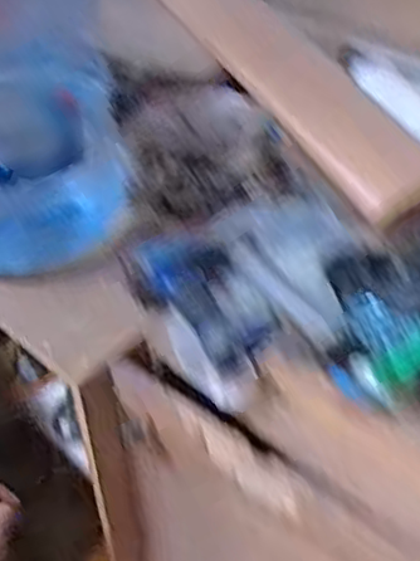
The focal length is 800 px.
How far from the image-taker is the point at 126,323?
39.96 inches

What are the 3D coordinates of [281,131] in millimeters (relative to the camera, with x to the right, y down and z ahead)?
(96, -203, 1088)

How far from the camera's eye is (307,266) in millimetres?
952

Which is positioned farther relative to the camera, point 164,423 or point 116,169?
point 116,169

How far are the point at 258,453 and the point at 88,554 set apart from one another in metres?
0.865

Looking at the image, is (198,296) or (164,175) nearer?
(198,296)

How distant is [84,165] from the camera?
1015 millimetres

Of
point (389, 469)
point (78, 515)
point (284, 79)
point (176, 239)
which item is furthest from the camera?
point (78, 515)

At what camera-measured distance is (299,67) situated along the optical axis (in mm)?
1300

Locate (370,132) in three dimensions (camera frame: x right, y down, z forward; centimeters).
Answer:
(27.9, -25.9, 140.8)

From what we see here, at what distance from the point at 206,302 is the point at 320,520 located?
29.7cm

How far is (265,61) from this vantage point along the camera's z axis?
1277mm

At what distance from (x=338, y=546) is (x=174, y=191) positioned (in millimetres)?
512

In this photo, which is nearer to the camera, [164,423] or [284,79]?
[164,423]

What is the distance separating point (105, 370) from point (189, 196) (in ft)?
1.046

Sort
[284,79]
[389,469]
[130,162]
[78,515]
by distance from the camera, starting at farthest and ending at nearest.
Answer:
[78,515] > [284,79] > [130,162] > [389,469]

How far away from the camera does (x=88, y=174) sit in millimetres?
1024

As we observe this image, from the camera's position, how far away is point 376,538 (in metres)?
0.755

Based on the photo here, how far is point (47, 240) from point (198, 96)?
0.281m

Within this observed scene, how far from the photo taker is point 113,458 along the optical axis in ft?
3.068

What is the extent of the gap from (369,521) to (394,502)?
3.0cm

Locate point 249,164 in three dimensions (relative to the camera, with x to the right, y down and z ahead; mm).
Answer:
(53, -157, 1078)

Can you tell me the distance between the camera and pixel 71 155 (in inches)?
40.21
